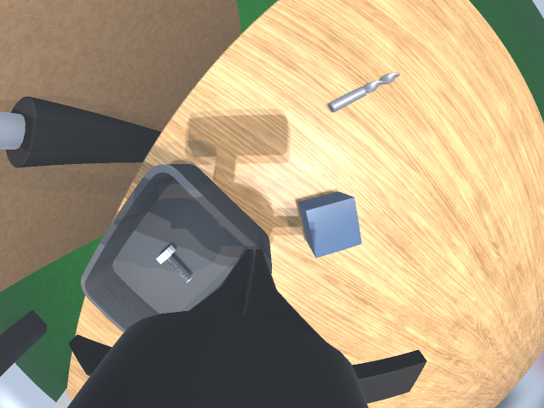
camera depth of the bolt (centimetres) = 18.3
the bin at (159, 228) L/R of the fingertips = left
depth of the bin (centimetres) = 18.9
the bolt side-to-side offset from the fingertips (centimetres) = left by 7.3
distance, fingertips to the cube (centimetres) = 5.9
wrist image vertical delta from the gripper axis to the drill bit (centimetres) = up by 12.0
